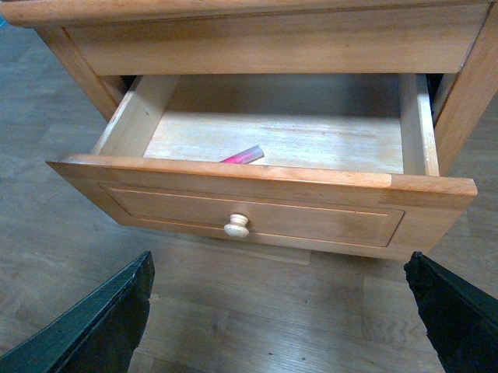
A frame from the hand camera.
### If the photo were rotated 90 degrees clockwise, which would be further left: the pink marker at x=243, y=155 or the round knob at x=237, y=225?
the round knob

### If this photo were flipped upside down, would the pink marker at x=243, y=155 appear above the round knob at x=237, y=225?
no

